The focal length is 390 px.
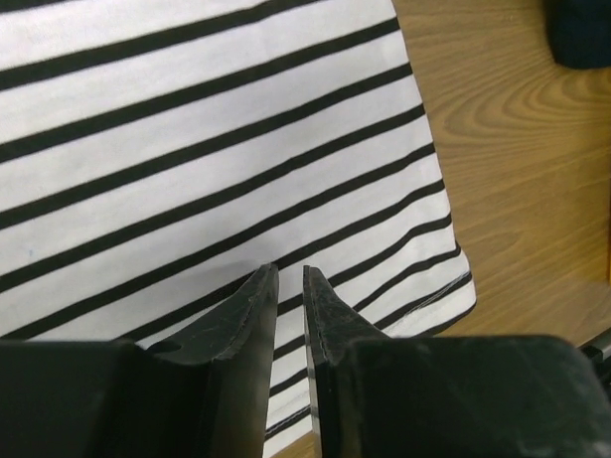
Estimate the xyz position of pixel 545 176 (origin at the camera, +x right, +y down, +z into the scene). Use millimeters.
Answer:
(142, -31, 227)

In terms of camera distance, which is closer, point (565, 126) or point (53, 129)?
point (53, 129)

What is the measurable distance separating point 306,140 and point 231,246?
5.3 centimetres

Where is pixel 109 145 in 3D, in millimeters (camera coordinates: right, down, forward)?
(-66, -28, 129)

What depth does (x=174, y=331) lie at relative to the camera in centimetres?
15.3

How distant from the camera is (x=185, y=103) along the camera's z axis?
0.447 feet

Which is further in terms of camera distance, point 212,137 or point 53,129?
point 212,137

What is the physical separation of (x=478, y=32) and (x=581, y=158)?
0.115m

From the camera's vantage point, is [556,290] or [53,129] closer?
[53,129]

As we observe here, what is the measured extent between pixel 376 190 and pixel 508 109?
0.090 meters

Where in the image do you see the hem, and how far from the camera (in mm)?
(421, 306), 208 mm

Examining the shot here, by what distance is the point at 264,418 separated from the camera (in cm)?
11.0

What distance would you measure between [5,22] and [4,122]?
0.092 ft

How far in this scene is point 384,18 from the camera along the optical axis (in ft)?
0.528

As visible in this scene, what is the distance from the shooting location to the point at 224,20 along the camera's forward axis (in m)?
0.135

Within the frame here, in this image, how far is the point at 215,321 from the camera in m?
0.090

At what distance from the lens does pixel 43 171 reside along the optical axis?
12.3 cm

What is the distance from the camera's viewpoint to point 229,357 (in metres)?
0.064
